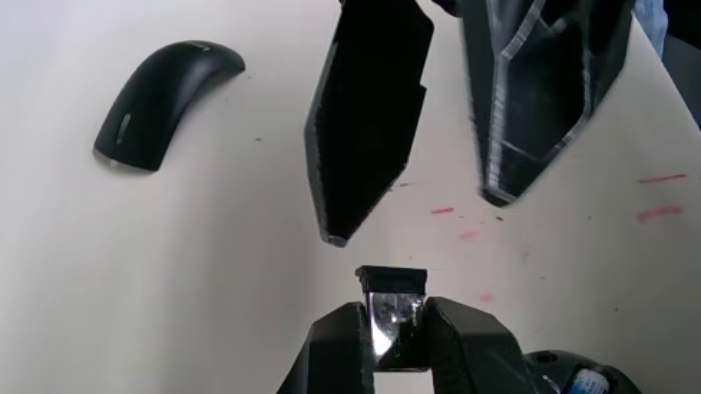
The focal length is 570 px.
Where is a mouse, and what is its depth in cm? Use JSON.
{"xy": [175, 76], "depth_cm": 35.9}
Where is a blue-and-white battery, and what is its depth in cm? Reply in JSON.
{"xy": [589, 391], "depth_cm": 19.7}
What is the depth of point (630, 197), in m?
0.266
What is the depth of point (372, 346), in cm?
9.8
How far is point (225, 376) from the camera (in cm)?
25.8
